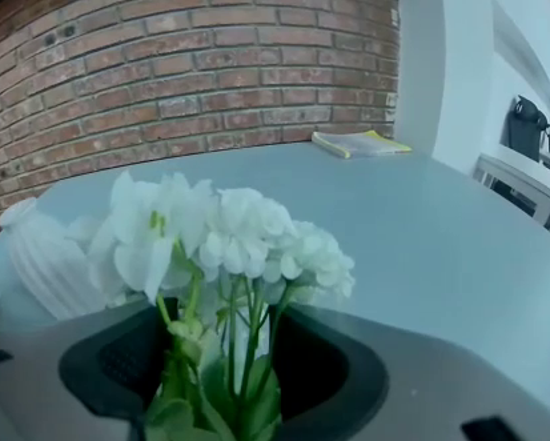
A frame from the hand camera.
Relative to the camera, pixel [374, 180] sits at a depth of 0.412 m.
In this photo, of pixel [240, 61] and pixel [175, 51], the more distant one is pixel [240, 61].
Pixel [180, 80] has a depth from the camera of 0.425 m.
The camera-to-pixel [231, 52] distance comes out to 0.429 m.
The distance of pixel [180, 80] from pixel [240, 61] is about 0.174 m.
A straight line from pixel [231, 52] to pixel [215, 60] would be 0.050 m long.
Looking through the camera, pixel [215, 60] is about 0.427 m away.
